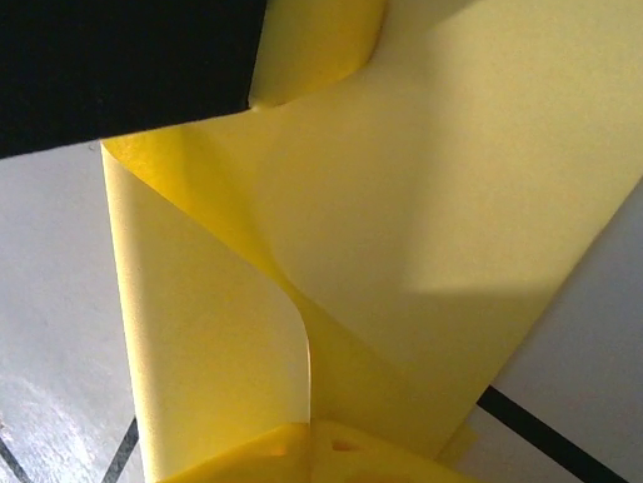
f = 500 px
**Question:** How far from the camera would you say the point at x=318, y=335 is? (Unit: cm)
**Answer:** The camera is 9.5 centimetres from the point at x=318, y=335.

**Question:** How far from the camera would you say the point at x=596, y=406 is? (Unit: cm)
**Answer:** The camera is 7.5 centimetres from the point at x=596, y=406.

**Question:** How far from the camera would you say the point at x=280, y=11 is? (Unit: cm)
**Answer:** The camera is 6.2 centimetres from the point at x=280, y=11.

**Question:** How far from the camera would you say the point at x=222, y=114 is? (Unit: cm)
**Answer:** The camera is 6.3 centimetres from the point at x=222, y=114.

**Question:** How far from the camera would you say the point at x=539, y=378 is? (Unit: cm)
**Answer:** The camera is 7.8 centimetres from the point at x=539, y=378.

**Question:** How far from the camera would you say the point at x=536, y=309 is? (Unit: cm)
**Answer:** The camera is 7.9 centimetres from the point at x=536, y=309.

